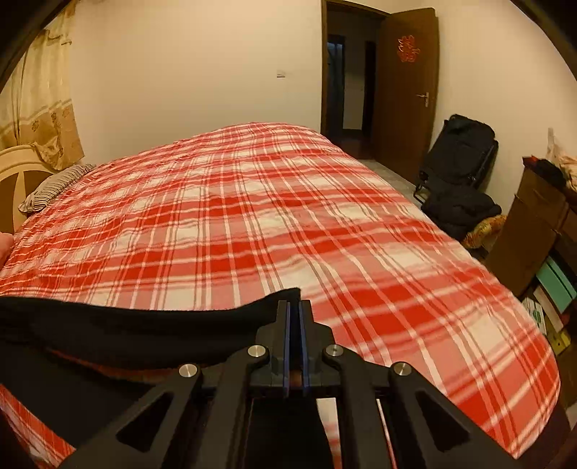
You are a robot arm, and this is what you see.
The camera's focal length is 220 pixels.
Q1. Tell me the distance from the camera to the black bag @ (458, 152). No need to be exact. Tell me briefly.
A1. Estimated at 1.3 meters.

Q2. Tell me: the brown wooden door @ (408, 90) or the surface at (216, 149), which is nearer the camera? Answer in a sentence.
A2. The nearer one is the surface at (216, 149).

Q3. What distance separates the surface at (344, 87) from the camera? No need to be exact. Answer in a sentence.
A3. The camera is 3.0 meters from the surface at (344, 87).

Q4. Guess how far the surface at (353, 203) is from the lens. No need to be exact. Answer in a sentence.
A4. The surface at (353, 203) sits about 0.4 meters away.

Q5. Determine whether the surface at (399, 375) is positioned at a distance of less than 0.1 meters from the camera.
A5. Yes.

